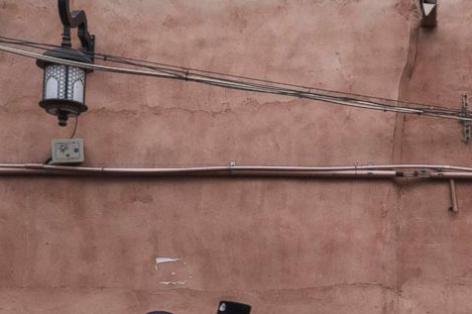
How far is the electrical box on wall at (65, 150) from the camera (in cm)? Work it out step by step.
Endpoints: (46, 162), (84, 162)
Actual size ≈ 33.0 cm
Size in the image = 84 − 46 = 38 px
Focal length ≈ 1150 px
Distance = focal length × actual size ÷ size in the image = 1150 × 33.0 ÷ 38 = 998.7 cm
